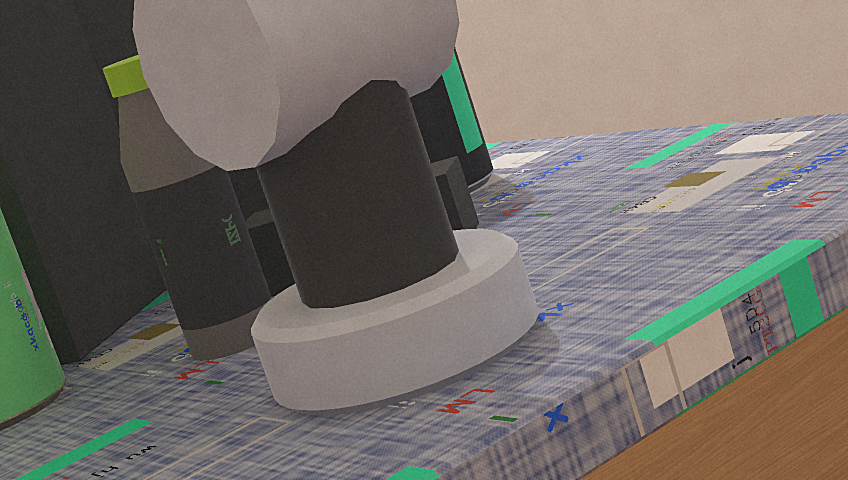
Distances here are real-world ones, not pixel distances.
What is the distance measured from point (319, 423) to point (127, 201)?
0.33 m

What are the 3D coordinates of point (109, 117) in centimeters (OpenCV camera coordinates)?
(-16.9, -6.6, 91.0)

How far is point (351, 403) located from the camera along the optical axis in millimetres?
610

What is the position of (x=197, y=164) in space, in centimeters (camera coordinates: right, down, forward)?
(-9.9, -3.3, 73.8)

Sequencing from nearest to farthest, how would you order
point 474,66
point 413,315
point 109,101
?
point 413,315 < point 109,101 < point 474,66

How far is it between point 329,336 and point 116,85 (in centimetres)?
19.3

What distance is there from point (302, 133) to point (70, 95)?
309 millimetres

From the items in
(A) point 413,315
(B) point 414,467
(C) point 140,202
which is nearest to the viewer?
(B) point 414,467

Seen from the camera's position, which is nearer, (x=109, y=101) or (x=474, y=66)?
(x=109, y=101)

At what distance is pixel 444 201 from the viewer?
2.655 feet

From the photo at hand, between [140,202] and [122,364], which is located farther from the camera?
[122,364]

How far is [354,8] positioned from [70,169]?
1.011 ft

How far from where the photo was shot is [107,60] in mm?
924

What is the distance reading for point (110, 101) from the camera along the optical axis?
3.028ft

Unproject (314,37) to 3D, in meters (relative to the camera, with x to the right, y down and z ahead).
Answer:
(-0.038, -0.070, 0.584)

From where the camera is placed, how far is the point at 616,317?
24.65 inches

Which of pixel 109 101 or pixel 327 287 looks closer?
pixel 327 287

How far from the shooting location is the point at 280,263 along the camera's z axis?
832 mm

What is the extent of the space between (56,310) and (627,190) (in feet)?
0.92

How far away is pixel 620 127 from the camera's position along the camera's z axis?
3.48m

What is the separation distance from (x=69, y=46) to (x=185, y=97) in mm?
289

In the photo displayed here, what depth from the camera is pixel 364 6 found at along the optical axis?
1.963ft

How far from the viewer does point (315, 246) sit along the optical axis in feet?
2.04
